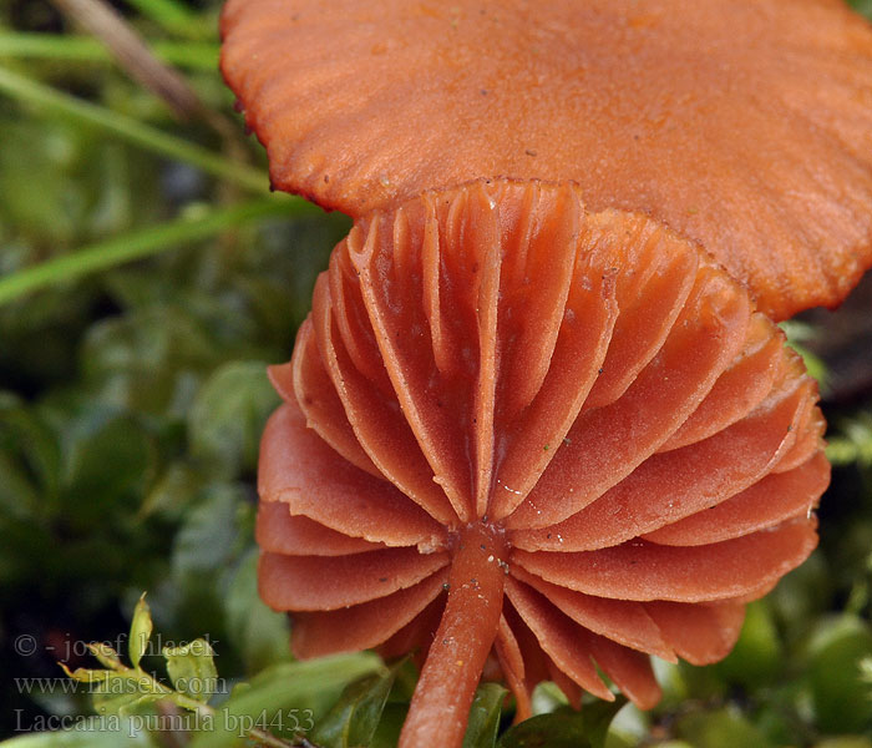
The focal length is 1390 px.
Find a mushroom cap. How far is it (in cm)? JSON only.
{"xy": [531, 450], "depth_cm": 4.7}
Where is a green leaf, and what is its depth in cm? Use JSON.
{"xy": [232, 415], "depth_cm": 6.2}
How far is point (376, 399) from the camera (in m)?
0.049
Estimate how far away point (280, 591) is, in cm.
5.1
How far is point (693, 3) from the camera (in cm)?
5.7
